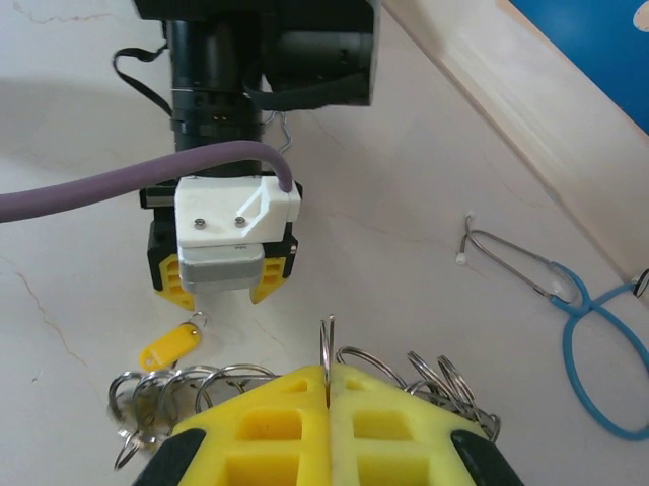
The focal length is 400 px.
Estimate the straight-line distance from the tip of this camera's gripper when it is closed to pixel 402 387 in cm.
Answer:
29.5

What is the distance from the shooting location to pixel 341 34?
8.27 inches

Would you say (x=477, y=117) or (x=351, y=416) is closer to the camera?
(x=351, y=416)

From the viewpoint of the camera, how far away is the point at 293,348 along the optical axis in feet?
1.155

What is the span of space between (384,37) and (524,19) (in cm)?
21.3

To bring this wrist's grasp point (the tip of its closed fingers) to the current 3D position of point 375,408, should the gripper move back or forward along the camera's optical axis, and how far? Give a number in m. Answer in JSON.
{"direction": "back", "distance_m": 0.023}

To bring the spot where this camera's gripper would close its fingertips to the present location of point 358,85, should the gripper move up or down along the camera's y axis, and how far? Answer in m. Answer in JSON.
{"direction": "up", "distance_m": 0.123}

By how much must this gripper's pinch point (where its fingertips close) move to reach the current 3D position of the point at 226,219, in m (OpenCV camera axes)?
(-0.050, -0.046, 0.108)

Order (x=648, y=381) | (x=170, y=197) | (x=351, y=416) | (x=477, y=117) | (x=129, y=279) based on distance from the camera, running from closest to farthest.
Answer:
(x=351, y=416) → (x=170, y=197) → (x=129, y=279) → (x=648, y=381) → (x=477, y=117)

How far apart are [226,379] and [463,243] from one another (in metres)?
0.315

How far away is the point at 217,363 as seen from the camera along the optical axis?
0.325 m

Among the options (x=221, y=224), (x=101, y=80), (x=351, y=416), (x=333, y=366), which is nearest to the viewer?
(x=351, y=416)

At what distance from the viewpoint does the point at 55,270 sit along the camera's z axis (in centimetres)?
32.1

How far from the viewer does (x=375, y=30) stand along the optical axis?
8.41 inches

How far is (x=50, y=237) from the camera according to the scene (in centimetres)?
33.3

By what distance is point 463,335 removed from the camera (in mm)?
417

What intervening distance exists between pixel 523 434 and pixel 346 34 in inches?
15.25

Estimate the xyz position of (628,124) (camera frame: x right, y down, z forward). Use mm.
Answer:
(404, -158, 521)

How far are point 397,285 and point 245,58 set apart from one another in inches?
10.78

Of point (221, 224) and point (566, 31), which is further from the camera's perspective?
point (566, 31)

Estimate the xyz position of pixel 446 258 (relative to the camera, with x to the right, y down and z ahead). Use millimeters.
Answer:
(144, 18, 463)

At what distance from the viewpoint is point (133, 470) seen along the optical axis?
0.895 feet

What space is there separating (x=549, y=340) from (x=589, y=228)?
0.793 ft

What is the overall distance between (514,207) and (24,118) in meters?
0.585

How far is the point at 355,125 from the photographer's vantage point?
1.741 feet

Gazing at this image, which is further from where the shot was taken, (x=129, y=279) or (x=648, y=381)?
(x=648, y=381)

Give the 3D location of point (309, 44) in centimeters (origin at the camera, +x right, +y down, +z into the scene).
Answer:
(-0.7, -10.7, 21.3)
